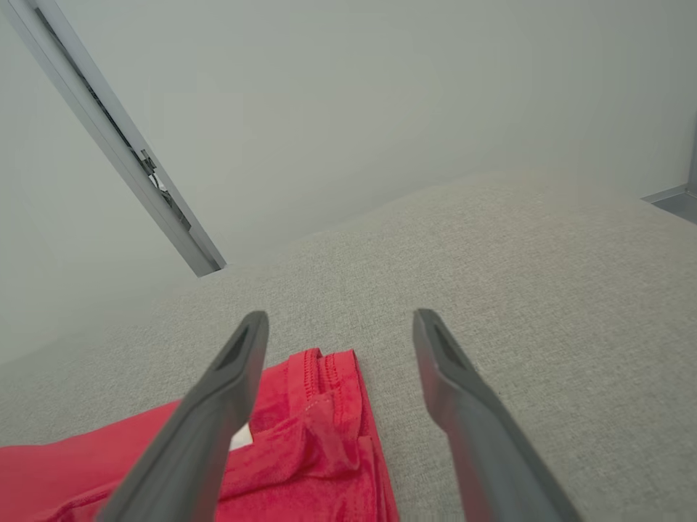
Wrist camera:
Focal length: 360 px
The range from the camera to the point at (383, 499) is 16.1cm.
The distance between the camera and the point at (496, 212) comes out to 33.6cm.
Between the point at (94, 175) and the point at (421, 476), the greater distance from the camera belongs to the point at (94, 175).
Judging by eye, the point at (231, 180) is 66.9cm from the camera.
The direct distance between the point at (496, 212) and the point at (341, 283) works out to 15.8cm.
